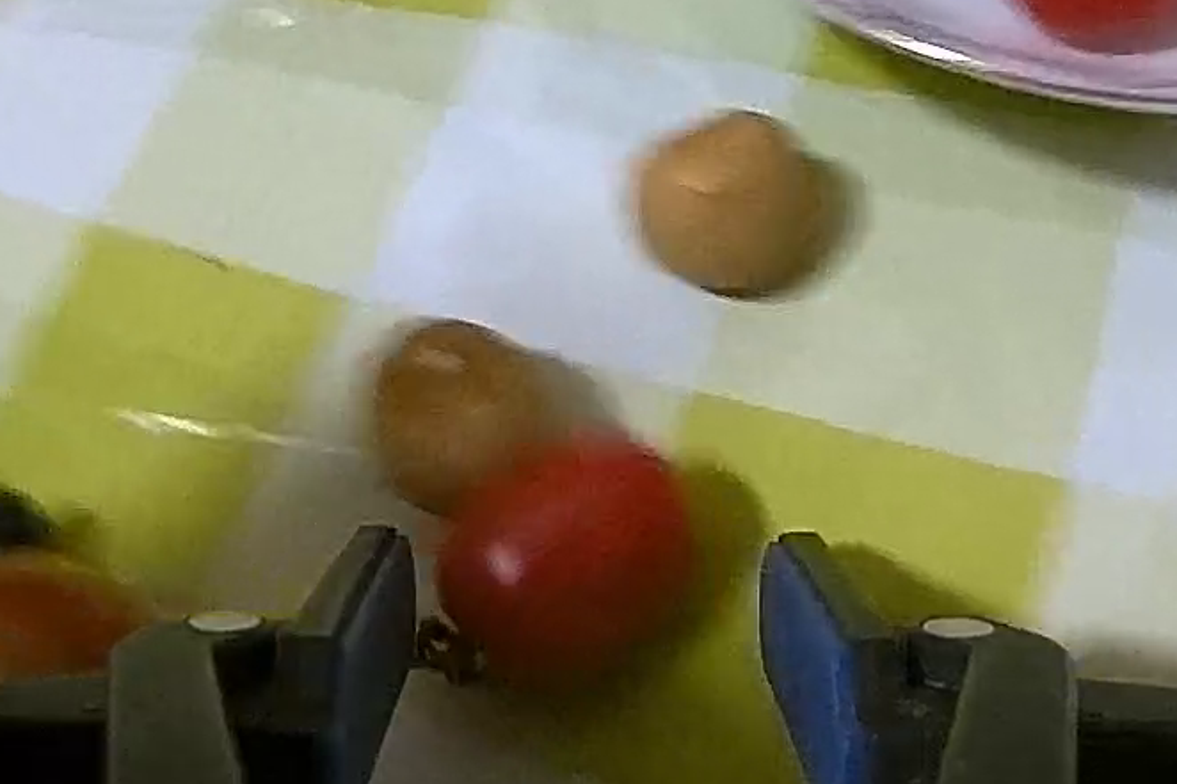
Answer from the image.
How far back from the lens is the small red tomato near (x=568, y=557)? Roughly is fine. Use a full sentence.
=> The distance between the lens and the small red tomato near (x=568, y=557) is 0.14m.
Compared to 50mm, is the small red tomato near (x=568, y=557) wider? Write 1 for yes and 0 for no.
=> 0
